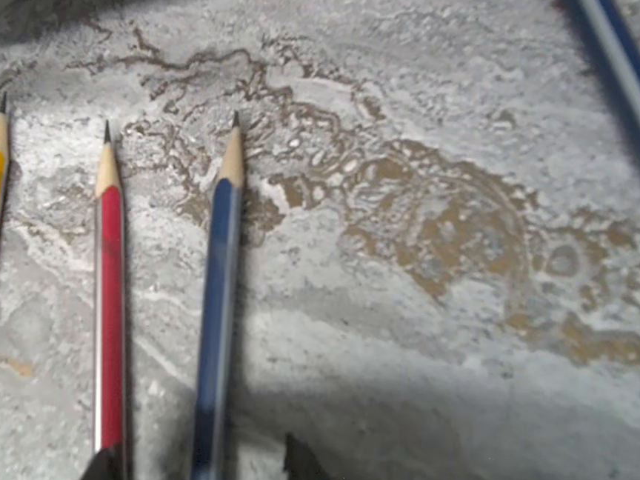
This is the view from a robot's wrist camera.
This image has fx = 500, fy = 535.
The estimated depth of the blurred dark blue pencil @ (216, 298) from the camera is 11.1 cm.
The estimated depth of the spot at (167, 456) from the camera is 10.9 cm.
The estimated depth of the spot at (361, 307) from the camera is 11.0 cm.
